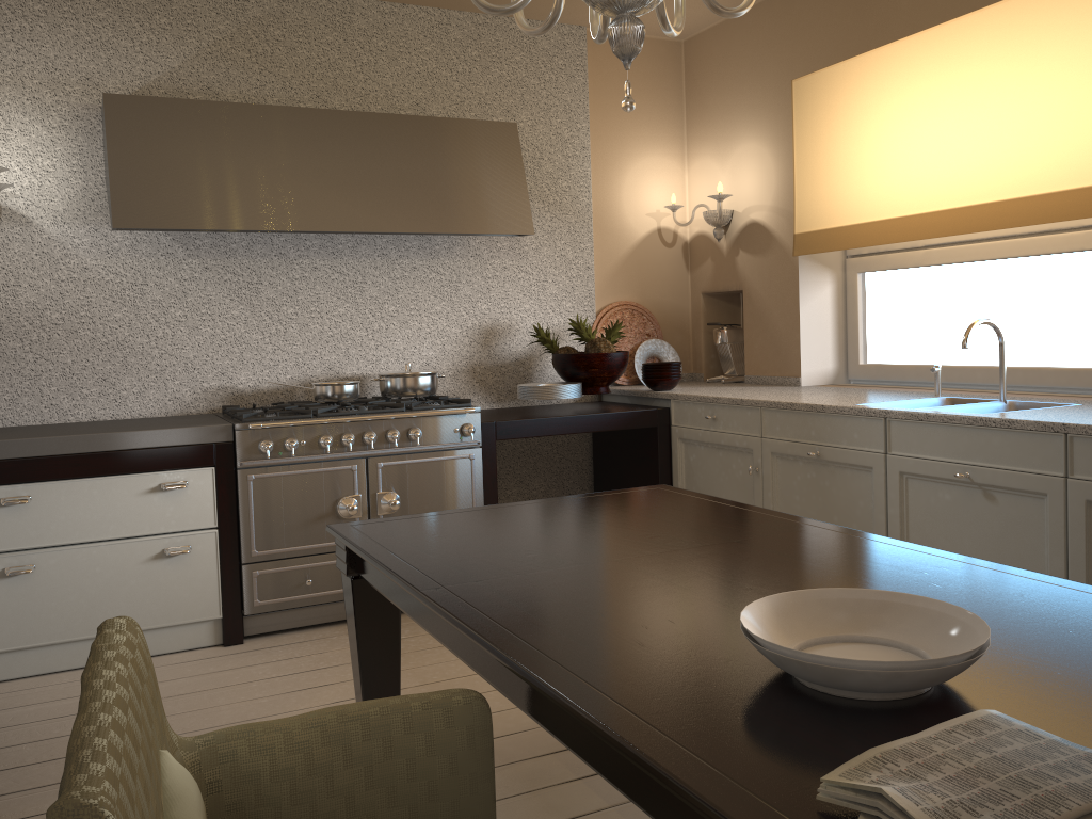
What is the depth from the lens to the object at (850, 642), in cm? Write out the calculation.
Edges: (739, 619), (990, 641)
Real size across the line of sight ≈ 30.1 cm
Size in pixels = sqrt((990 - 739)^2 + (641 - 619)^2) = 252 px
Focal length ≈ 950 px
Depth = focal length * real size / size in pixels = 950 * 30.1 / 252 = 113.5 cm
